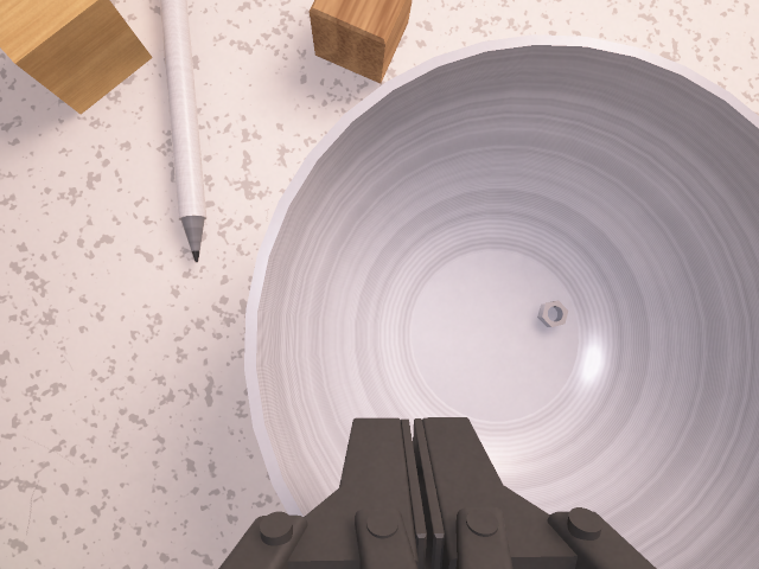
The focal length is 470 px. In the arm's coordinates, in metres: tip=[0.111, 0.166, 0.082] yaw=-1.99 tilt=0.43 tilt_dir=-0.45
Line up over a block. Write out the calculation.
Block: pixel (71, 46)
Going straight down, the gripper lands at: (384, 391)
Error right in the picture ≈ -0.112 m
Error up in the picture ≈ 0.122 m
Picture right, in the arm's axes = (cos(yaw), sin(yaw)) = (cos(-1.99), sin(-1.99)) = (-0.407, -0.913)
Picture up, in the arm's axes = (-sin(yaw), cos(yaw)) = (0.913, -0.407)
Move = error right * picture right + error up * picture up = -0.112 * (-0.407, -0.913) + 0.122 * (0.913, -0.407) = (0.157, 0.053) m
New position = tip + move = (0.111, 0.166) + (0.157, 0.053) = (0.268, 0.219) m
Length of the move = sqrt(0.157^2 + 0.053^2) = 0.166 m
Lined up already (within 0.02 m)? 0.166 >= 0.02, so no
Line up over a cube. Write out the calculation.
Cube: pixel (359, 33)
Going straight down, the gripper lands at: (384, 391)
Error right in the picture ≈ -0.011 m
Error up in the picture ≈ 0.131 m
Picture right, in the arm's axes = (cos(yaw), sin(yaw)) = (cos(-1.99), sin(-1.99)) = (-0.407, -0.913)
Picture up, in the arm's axes = (-sin(yaw), cos(yaw)) = (0.913, -0.407)
Move = error right * picture right + error up * picture up = -0.011 * (-0.407, -0.913) + 0.131 * (0.913, -0.407) = (0.124, -0.043) m
New position = tip + move = (0.111, 0.166) + (0.124, -0.043) = (0.235, 0.123) m
Length of the move = sqrt(0.124^2 + (-0.043)^2) = 0.131 m
Lined up already (within 0.02 m)? 0.131 >= 0.02, so no
